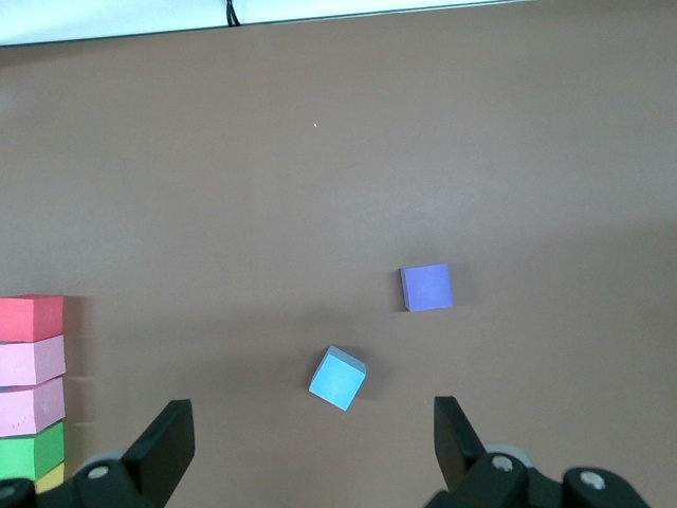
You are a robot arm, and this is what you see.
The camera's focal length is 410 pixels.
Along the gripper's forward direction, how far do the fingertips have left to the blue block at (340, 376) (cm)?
38.7 cm
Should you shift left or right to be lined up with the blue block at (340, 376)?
Right
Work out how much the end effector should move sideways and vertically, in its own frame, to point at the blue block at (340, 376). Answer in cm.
Right by 1.3 cm and down by 15.3 cm
